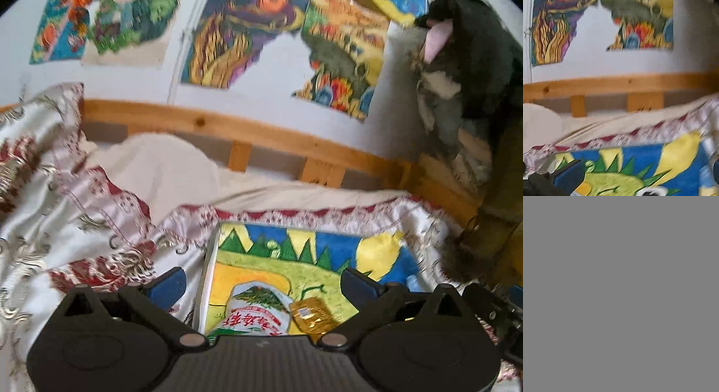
Comparing the tray at <673, 158> and the spot at pixel <698, 178>, the smaller distance from the camera belongs to the spot at pixel <698, 178>.
Comparing the spot at pixel <663, 190> and the spot at pixel <717, 26>, the smaller distance from the camera belongs to the spot at pixel <663, 190>.
The distance between the lens and the spot at pixel <607, 30> is 25.9 in.
The spot at pixel <552, 66> sits 26.7 in from the camera.
The photo places the spot at pixel <680, 19> at a depth of 25.4 in.
